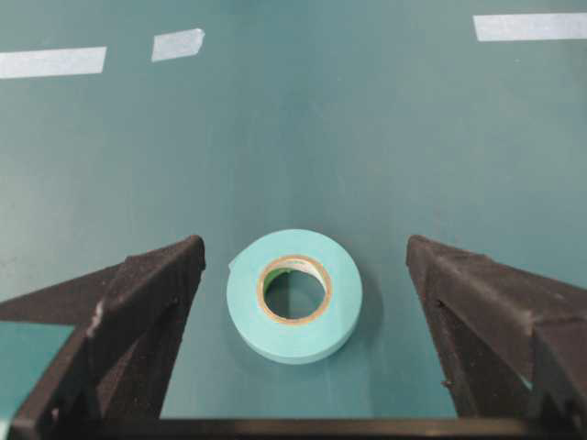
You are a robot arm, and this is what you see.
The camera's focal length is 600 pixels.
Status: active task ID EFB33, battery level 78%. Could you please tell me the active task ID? EFB33
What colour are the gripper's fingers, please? The gripper's fingers are dark brown.
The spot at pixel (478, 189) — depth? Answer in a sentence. The scene depth at the spot at pixel (478, 189) is 26.2cm.
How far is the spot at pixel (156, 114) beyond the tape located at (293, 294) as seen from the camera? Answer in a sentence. Subtracting the depth of the tape located at (293, 294) from that of the spot at pixel (156, 114) gives 4.7cm.
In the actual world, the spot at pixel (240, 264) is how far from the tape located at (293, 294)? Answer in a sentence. Taking depth into account, the spot at pixel (240, 264) and the tape located at (293, 294) are 2.5cm apart.
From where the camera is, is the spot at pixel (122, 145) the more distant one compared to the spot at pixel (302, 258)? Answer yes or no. yes
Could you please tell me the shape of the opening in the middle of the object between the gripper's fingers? Round
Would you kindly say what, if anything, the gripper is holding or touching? Nothing, as far as can be seen
